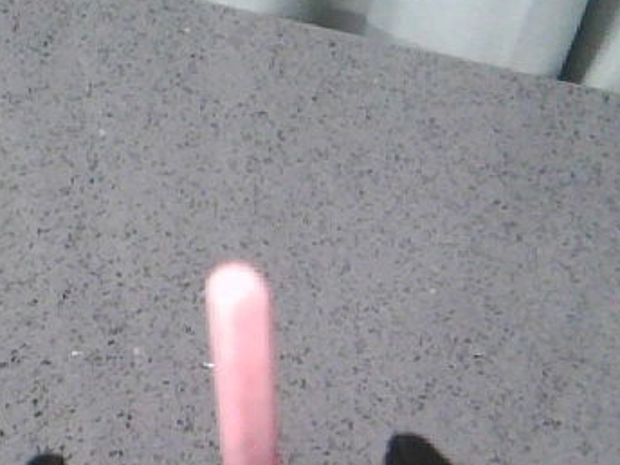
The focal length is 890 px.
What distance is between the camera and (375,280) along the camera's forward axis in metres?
0.365

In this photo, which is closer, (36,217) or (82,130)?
(36,217)

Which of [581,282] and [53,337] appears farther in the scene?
[581,282]

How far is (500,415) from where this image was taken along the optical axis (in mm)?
334

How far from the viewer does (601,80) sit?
0.446 meters

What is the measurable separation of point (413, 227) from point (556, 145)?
3.27 inches

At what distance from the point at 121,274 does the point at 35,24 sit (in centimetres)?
16.0

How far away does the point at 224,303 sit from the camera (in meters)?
0.106

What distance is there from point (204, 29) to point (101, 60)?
0.054 m

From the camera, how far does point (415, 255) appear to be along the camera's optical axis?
37.4cm

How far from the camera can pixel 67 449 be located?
30.9cm

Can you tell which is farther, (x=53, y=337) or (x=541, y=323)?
(x=541, y=323)

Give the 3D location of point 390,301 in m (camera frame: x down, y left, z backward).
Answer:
(0.028, -0.032, -0.360)

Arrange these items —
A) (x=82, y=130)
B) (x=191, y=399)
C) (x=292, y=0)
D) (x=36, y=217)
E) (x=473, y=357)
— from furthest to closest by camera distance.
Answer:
(x=292, y=0) → (x=82, y=130) → (x=36, y=217) → (x=473, y=357) → (x=191, y=399)

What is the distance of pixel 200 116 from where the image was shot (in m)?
0.412

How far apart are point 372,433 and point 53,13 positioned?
26.8cm

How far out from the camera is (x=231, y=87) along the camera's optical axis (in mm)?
425

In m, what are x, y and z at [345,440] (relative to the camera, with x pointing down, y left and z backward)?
(0.075, -0.013, -0.322)

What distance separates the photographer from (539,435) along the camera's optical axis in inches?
13.01

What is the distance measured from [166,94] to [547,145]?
6.91 inches

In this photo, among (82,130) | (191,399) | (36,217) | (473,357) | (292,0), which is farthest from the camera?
(292,0)

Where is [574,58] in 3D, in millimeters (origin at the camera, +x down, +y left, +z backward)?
(-85, -128, -459)

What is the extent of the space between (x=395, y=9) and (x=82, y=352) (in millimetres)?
242
